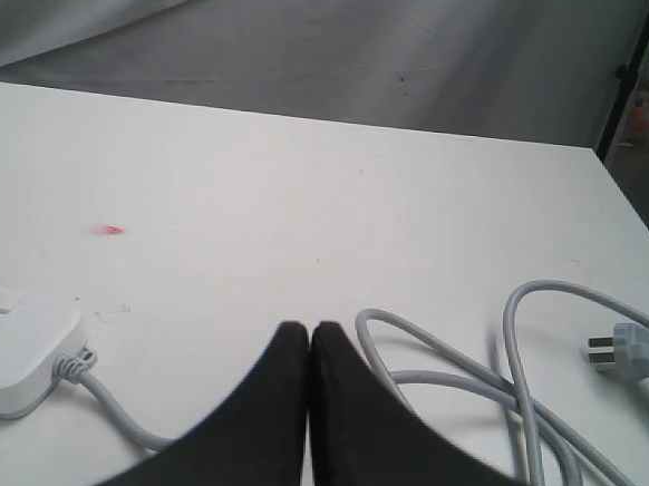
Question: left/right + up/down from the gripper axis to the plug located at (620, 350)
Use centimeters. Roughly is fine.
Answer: 20 cm to the right; 12 cm down

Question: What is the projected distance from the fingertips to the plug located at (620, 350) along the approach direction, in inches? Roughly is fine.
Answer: 8 in

